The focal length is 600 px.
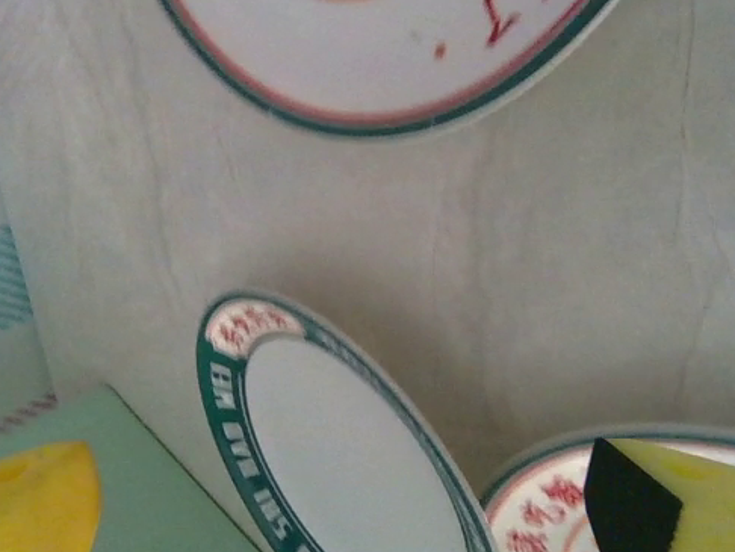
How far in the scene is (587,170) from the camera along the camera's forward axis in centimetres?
15.3

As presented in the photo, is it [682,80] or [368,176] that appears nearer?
[682,80]

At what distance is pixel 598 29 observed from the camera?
0.14 metres

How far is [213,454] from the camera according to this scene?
0.36 m

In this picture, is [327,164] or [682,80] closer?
[682,80]

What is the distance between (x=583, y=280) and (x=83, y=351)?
0.37 meters

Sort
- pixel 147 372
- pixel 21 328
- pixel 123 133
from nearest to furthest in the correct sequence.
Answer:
pixel 123 133
pixel 147 372
pixel 21 328

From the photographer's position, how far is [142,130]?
10.37 inches

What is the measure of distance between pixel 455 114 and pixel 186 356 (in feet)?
0.76

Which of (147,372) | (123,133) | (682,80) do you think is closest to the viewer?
(682,80)

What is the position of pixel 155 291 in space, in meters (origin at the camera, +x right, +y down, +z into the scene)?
(-0.116, 0.008, 0.318)

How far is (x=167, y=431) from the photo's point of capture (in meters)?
0.39

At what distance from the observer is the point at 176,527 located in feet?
1.19

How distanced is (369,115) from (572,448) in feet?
0.36

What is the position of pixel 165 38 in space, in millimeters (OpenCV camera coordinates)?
(-81, -95, 228)

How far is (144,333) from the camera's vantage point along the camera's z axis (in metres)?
0.35

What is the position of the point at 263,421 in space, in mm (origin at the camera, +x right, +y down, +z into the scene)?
(-52, 73, 300)

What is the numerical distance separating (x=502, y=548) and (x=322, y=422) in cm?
9.3

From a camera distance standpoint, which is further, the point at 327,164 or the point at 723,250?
the point at 327,164

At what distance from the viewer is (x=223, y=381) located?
0.29 meters

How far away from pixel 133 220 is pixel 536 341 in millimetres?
213

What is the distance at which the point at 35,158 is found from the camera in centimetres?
34.3
